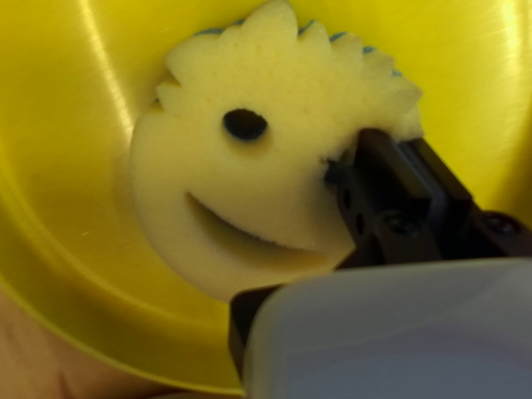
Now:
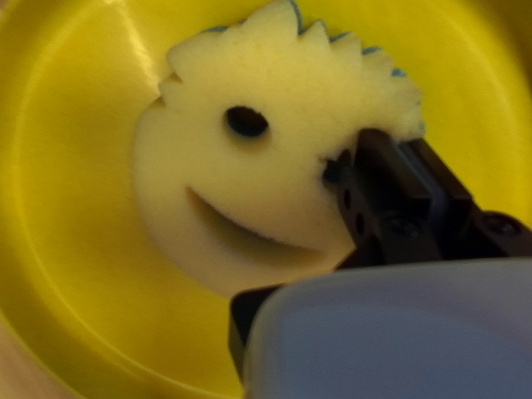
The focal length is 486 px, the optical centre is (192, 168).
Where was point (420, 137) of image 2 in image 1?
on the gripper
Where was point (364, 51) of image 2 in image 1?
moved
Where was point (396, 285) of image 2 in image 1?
on the gripper
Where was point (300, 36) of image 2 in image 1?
moved
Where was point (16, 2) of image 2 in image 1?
out of view
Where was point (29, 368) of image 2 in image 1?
out of view
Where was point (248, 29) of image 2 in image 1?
moved
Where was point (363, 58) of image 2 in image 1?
moved
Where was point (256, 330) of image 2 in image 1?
on the gripper
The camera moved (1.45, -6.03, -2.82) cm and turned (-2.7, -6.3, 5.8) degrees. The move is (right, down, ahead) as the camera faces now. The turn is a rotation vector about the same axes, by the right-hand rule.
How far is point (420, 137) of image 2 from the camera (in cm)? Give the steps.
Same point in image 1: it moves with the camera, so can't triangulate
Estimated depth ≈ 14.5 cm
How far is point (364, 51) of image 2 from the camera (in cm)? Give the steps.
Same point in image 1: it moved, so can't triangulate
Estimated depth ≈ 14.9 cm
